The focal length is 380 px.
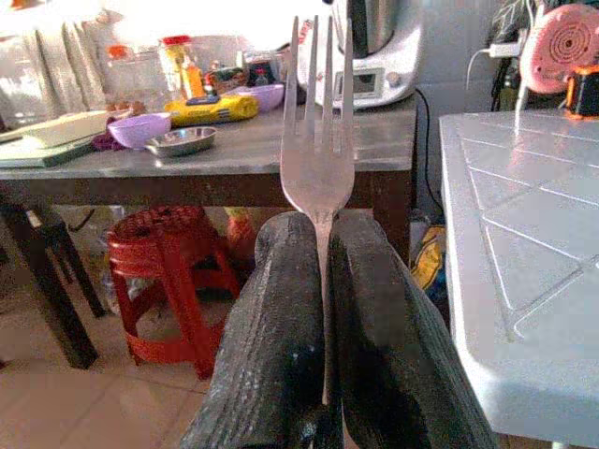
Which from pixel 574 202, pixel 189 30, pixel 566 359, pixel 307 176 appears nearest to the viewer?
pixel 307 176

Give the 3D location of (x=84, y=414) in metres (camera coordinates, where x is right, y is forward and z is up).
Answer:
(-0.617, 1.076, -0.558)

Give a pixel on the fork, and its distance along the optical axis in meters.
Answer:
(318, 140), 0.129 meters

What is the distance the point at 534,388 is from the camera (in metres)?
0.20

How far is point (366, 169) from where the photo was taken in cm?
59.1

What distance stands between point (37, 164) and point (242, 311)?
985 millimetres

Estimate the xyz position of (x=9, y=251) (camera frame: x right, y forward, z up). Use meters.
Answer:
(-0.804, 1.041, -0.087)

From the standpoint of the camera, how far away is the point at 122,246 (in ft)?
3.31

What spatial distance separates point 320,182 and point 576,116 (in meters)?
0.75

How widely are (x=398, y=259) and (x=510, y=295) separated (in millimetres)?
234

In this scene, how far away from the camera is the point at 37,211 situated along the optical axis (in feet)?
4.11

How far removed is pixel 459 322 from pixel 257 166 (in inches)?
18.00

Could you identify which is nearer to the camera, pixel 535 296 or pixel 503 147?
pixel 535 296

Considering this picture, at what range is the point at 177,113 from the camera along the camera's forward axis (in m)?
1.01

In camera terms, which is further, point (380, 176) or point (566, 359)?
point (380, 176)

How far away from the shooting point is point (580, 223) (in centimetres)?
34.0

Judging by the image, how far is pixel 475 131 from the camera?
68.2 cm

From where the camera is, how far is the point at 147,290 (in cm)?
126.8
